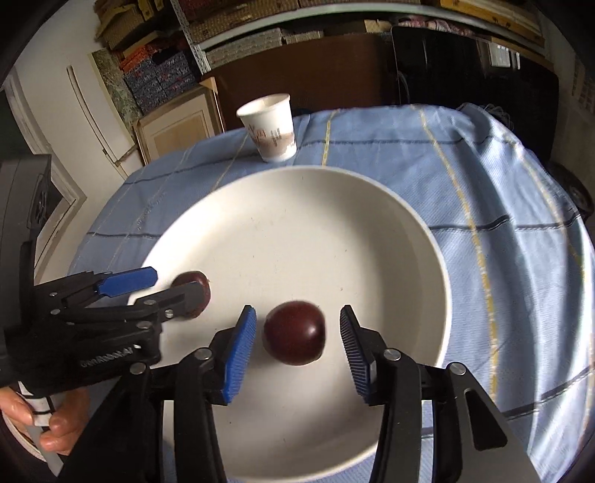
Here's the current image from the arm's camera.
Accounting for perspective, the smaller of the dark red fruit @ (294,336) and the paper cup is the dark red fruit.
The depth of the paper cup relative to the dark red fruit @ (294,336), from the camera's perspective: farther.
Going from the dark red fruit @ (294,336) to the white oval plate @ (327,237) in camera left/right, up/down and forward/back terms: 2.7 cm to the right, 5.6 cm up and 8.3 cm forward.
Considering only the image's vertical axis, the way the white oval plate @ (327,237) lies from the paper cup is down.
